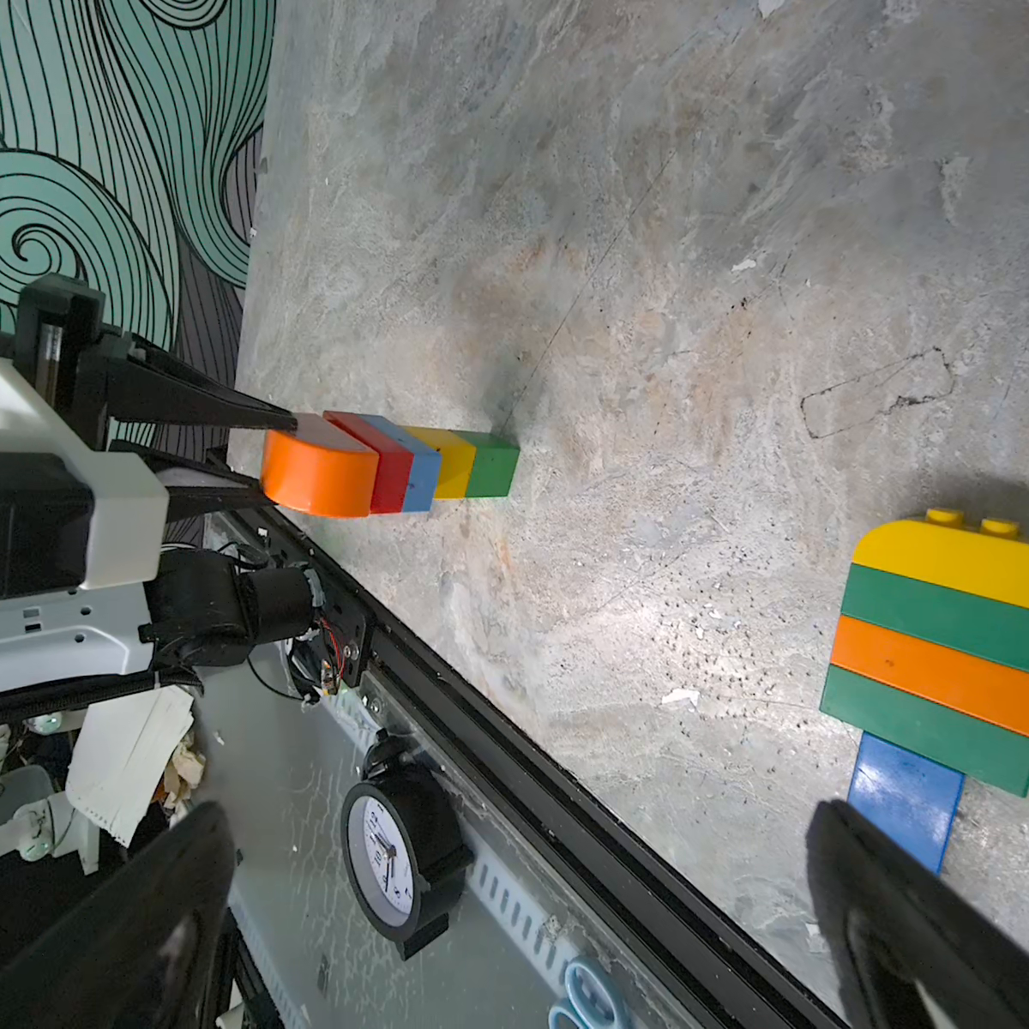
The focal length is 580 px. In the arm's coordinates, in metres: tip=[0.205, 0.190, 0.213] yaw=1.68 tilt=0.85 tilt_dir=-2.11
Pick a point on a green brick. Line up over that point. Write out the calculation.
Green brick: pixel (959, 741)
Where the gripper would land: (822, 653)
Offset right in the picture ≈ 0.043 m
Offset up in the picture ≈ -0.022 m
Picture right, in the arm's axes = (cos(yaw), sin(yaw)) = (cos(1.68), sin(1.68)) = (-0.109, 0.994)
Picture up, in the arm's axes = (-sin(yaw), cos(yaw)) = (-0.994, -0.109)
Move = offset right · picture right + offset up · picture up = 0.043 · (-0.109, 0.994) + (-0.022) · (-0.994, -0.109) = (0.017, 0.045) m
Target = tip + move = (0.205, 0.190) + (0.017, 0.045) = (0.222, 0.235) m
Distance to move = √(0.017² + 0.045²) = 0.048 m
Lined up already (within 0.02 m)? 0.048 ≥ 0.02, so no
